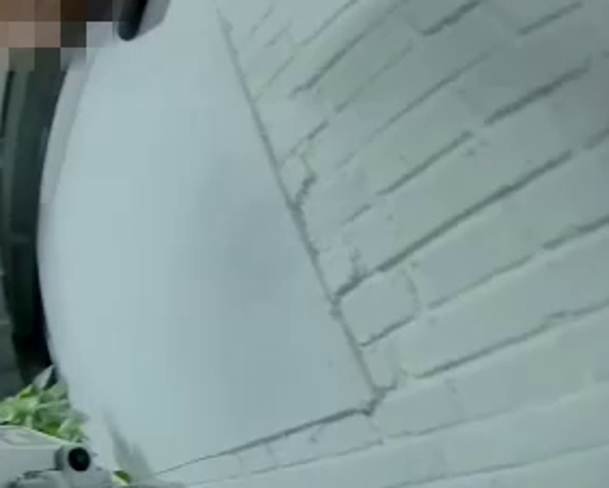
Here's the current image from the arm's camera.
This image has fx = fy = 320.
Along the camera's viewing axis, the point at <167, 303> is 69.0 cm out.
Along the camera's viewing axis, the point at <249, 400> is 49.0 cm out.
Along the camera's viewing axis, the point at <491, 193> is 25.1 cm out.
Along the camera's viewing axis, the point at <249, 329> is 48.7 cm out.
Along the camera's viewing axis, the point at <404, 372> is 29.9 cm out.
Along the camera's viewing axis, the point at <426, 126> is 30.4 cm out.
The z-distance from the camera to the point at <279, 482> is 44.1 cm.
